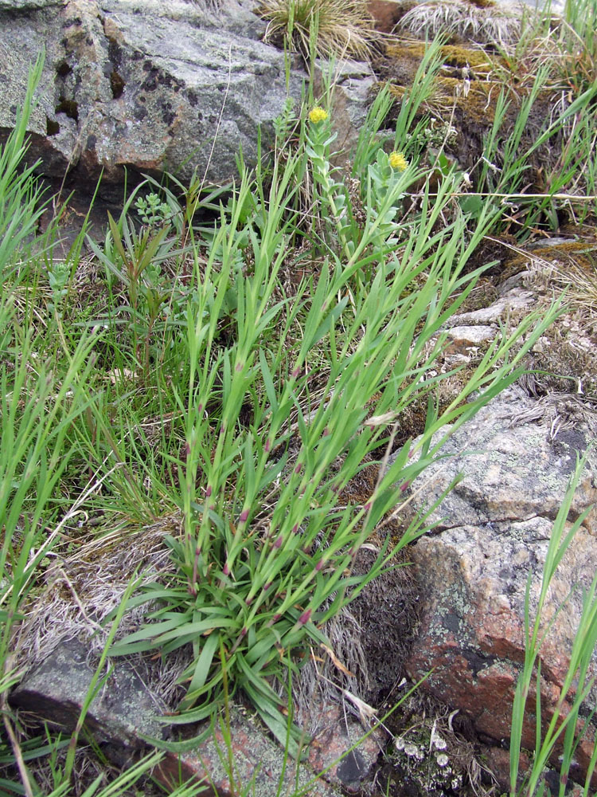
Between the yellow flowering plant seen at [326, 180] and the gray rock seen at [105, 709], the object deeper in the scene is the yellow flowering plant.
